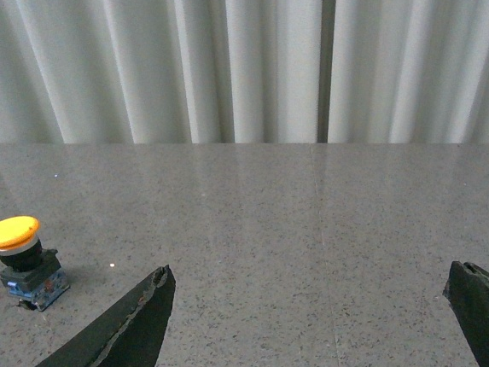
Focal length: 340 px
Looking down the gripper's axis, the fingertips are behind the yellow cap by 5.9 inches.
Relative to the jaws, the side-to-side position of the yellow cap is 8.6 inches left.
